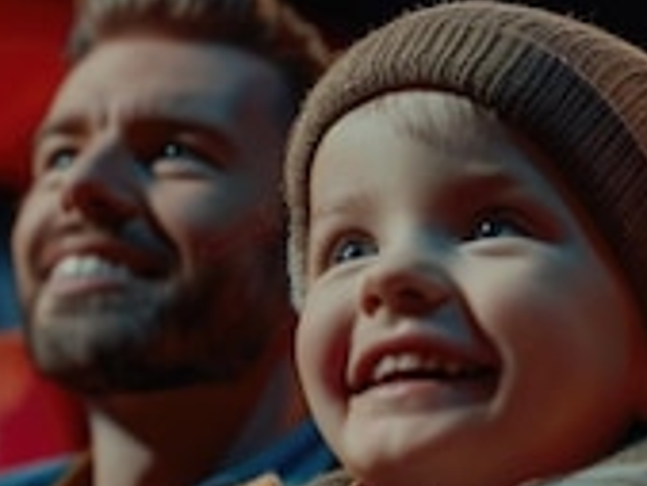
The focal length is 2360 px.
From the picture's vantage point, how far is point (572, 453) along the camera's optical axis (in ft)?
2.44

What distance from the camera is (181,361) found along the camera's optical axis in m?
1.16

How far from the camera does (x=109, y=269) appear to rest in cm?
116

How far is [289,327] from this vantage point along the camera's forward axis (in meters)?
1.20

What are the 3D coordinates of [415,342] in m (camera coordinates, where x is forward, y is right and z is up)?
(0.73, 0.03, -0.03)

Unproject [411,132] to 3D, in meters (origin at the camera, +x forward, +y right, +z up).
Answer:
(0.77, 0.03, 0.04)

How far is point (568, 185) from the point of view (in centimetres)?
77

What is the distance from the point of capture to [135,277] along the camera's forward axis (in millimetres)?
1158

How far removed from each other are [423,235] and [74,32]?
22.0 inches

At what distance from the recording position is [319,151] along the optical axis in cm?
81

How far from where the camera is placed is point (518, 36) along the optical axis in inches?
31.0

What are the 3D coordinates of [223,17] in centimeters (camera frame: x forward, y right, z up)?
(123, -5, 12)

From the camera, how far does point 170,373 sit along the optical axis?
3.80ft
